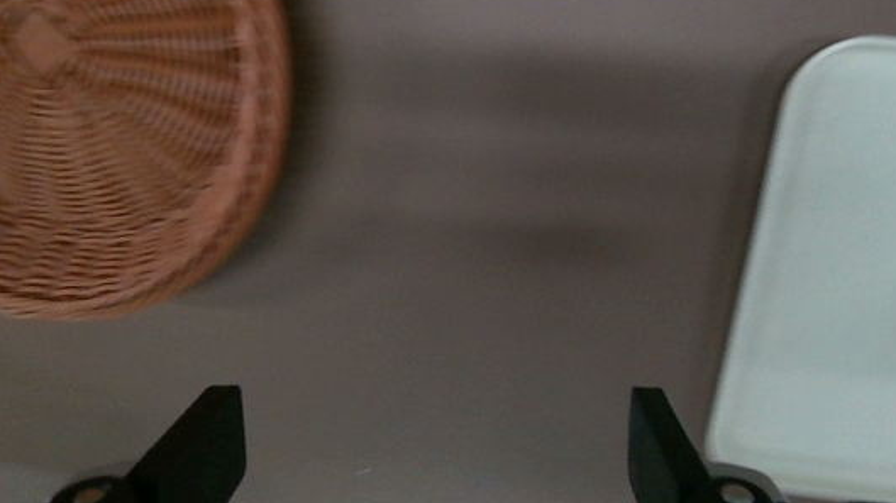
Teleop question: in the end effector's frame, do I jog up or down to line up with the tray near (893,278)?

down

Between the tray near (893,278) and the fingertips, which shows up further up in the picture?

the tray near (893,278)

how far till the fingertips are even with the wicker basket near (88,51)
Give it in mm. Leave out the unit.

206

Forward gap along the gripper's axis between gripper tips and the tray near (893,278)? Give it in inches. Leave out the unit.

7.1

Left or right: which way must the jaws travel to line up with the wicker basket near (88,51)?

left

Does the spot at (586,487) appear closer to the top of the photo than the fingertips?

no

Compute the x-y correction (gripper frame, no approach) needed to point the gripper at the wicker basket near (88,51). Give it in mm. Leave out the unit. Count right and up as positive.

(-202, 92)

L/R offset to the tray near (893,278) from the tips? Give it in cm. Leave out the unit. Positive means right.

22.7

